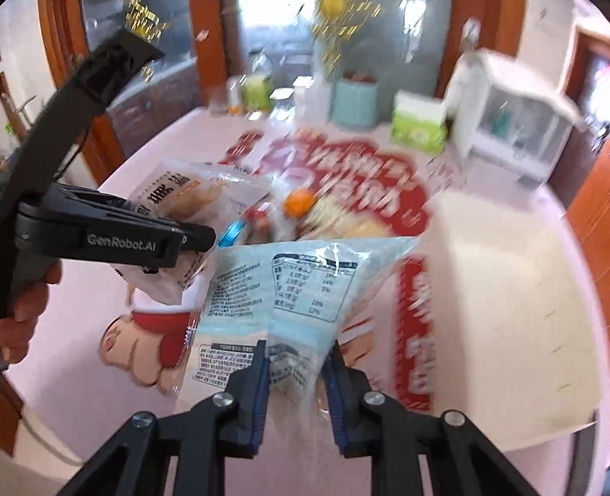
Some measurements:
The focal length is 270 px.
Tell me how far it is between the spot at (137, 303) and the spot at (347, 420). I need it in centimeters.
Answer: Around 32.6cm
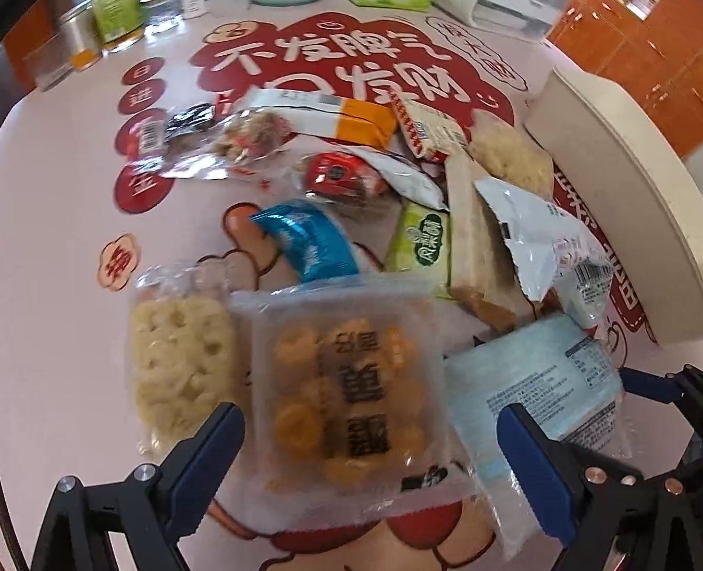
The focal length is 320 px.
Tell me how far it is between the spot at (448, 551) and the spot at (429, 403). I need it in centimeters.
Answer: Around 10.6cm
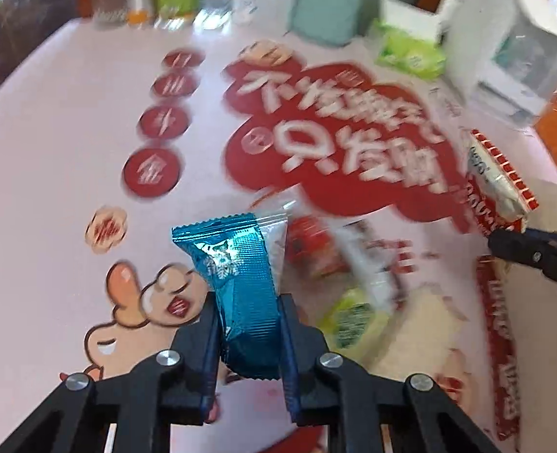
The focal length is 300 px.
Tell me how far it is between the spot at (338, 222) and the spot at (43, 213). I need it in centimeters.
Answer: Around 26.1cm
